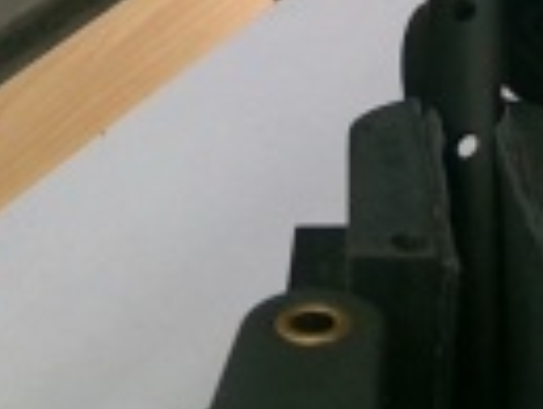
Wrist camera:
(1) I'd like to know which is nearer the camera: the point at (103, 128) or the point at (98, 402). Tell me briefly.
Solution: That's the point at (98, 402).
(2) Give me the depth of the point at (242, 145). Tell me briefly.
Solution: 410 mm from the camera.
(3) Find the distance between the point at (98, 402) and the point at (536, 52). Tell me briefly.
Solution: Just about 256 mm.
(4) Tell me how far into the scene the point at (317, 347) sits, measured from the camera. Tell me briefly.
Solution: I'd say 70 mm.
